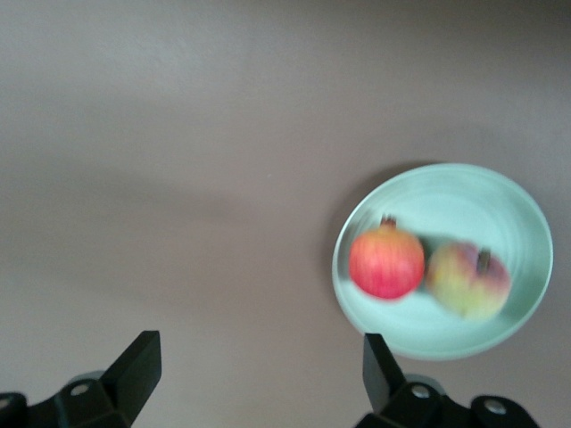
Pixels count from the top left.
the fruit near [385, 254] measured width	7.3 cm
